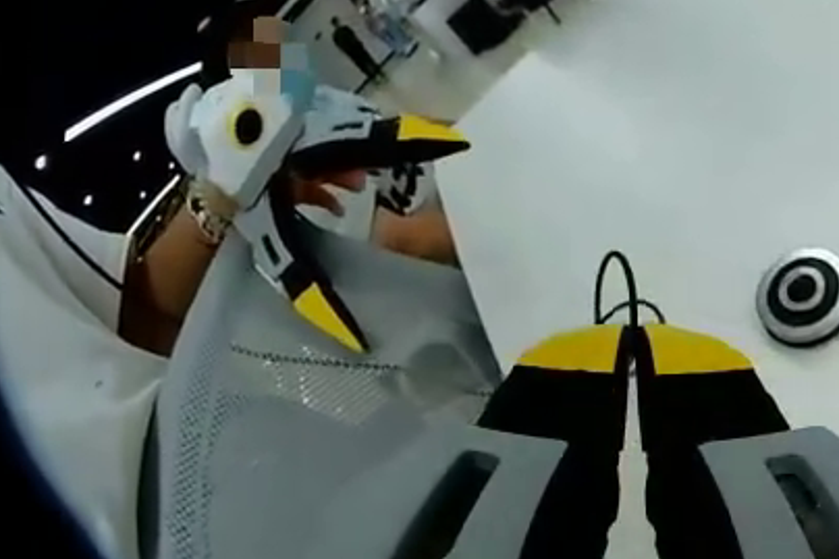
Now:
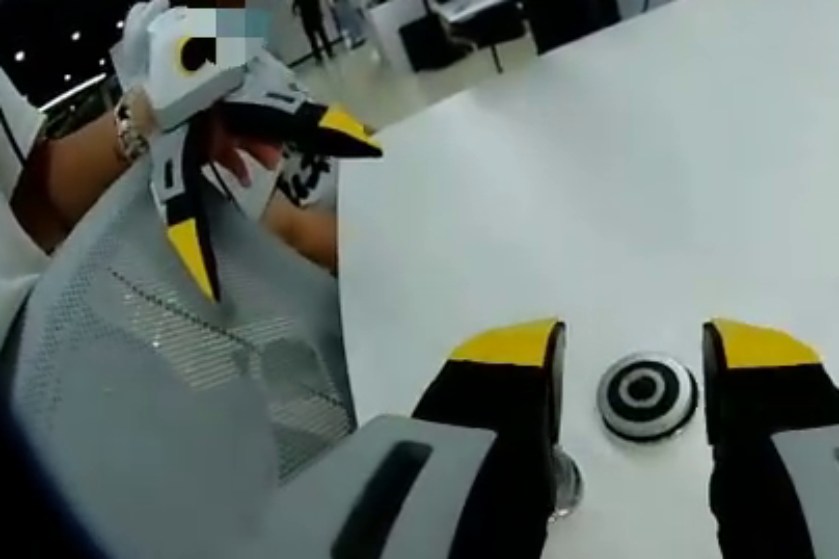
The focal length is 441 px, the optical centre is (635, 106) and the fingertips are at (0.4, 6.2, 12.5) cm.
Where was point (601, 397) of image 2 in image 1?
[760, 306]
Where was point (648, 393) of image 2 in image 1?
[809, 293]
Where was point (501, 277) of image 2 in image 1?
[622, 220]
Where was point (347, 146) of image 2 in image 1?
[433, 148]
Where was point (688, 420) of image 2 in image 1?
out of view
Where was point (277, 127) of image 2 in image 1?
[354, 156]
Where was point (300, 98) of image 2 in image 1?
[368, 120]
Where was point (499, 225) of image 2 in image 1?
[605, 170]
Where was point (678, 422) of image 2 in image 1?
out of view
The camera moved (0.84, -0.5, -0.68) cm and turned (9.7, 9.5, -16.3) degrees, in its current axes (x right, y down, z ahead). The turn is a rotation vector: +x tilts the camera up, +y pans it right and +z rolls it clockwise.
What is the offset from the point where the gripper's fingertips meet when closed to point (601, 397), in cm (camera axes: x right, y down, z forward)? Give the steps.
In image 1: (760, 306)
Lens distortion: too large to triangulate
Depth by eye ≈ 15.9 cm
Right of the camera ≈ -1.5 cm
Down from the camera ≈ 12.5 cm
From the fingertips = (right, down, depth) − fingertips = (-1.5, 12.5, 15.9) − (0.4, 6.2, 12.5) = (-1.9, 6.3, 3.4) cm
If I closed now, would that point be between the fingertips? no
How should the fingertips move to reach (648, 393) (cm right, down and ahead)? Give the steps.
In image 1: (809, 293)
Lens distortion: too large to triangulate
Depth by eye ≈ 15.5 cm
Right of the camera ≈ 0.6 cm
Down from the camera ≈ 11.9 cm
From the fingertips = (right, down, depth) − fingertips = (0.6, 11.9, 15.5) − (0.4, 6.2, 12.5) = (0.2, 5.7, 3.0) cm
If I closed now, would that point be between the fingertips? no
